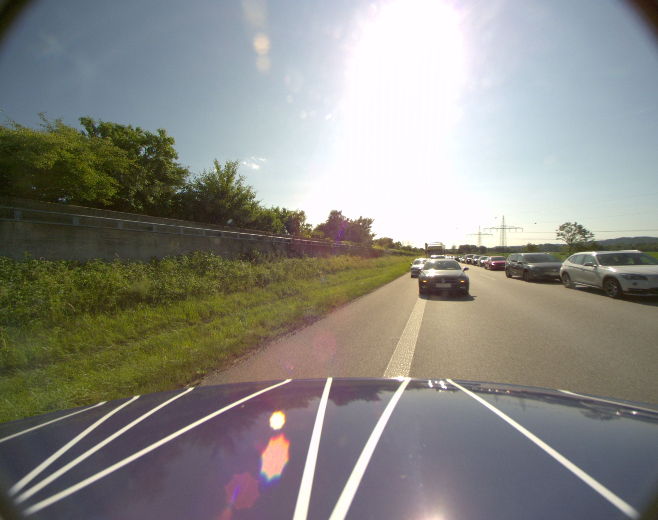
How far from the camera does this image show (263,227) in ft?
43.6

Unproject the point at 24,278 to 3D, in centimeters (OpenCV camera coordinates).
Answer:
(-607, 31, 458)

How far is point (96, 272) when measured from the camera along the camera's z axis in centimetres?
552

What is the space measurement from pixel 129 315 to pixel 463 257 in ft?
185

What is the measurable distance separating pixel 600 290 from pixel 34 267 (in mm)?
16179

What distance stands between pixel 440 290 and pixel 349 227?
20.3m

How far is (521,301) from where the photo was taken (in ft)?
26.3

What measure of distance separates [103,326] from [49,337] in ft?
2.31

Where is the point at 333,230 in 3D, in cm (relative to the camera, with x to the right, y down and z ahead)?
(40, -339, 2469)

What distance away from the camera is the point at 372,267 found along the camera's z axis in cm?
2480

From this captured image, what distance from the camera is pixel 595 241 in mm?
47916

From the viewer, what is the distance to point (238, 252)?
10.4 metres

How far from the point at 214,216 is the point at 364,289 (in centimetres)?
782

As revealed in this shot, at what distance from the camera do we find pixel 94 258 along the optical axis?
5.99 metres

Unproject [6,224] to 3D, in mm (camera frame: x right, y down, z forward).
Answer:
(-6639, -778, 4745)

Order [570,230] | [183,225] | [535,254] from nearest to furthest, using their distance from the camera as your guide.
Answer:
[183,225]
[570,230]
[535,254]

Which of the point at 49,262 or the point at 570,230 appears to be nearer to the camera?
the point at 49,262

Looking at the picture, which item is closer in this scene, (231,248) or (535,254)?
(231,248)

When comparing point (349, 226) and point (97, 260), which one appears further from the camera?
point (349, 226)

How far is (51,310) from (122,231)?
2894 mm

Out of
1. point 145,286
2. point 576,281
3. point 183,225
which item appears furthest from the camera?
point 576,281

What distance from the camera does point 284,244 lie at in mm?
13632

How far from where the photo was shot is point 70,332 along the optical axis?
436cm
